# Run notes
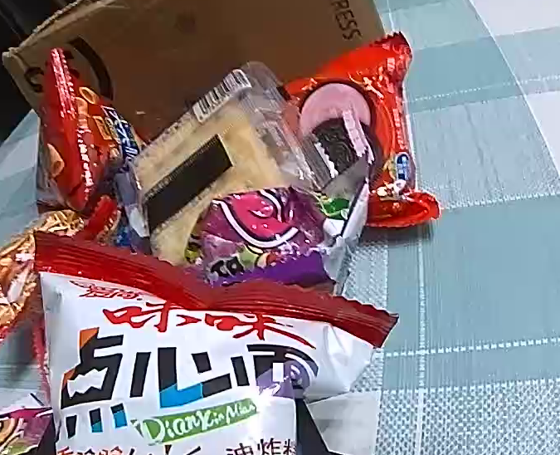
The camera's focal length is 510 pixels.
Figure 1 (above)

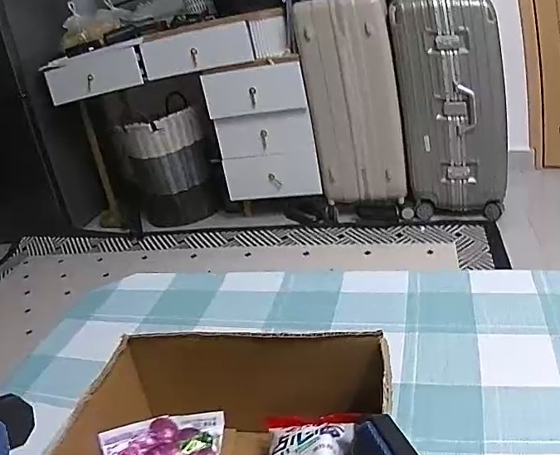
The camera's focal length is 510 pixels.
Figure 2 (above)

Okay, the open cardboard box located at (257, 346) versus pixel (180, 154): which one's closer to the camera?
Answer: Going with the open cardboard box located at (257, 346).
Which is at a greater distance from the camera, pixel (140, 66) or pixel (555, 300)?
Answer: I'd go with pixel (140, 66).
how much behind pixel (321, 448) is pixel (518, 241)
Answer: Pixel (518, 241) is 124.9 centimeters farther back.
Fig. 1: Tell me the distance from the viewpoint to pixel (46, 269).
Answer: Estimated at 9.8 centimeters.
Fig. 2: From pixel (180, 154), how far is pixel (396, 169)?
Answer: That's roughly 82.3 centimeters.
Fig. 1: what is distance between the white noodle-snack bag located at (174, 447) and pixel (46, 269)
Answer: Looks like 4.7 centimeters.
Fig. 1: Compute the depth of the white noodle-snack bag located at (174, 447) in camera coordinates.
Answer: Roughly 7.7 centimeters.
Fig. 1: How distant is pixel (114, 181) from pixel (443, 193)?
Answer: ~14.1 centimeters
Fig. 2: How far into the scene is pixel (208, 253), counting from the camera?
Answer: That's 178.2 centimeters.
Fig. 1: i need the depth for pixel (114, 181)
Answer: I'd say 21.7 centimeters.
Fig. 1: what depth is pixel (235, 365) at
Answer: Maybe 8.8 centimeters.
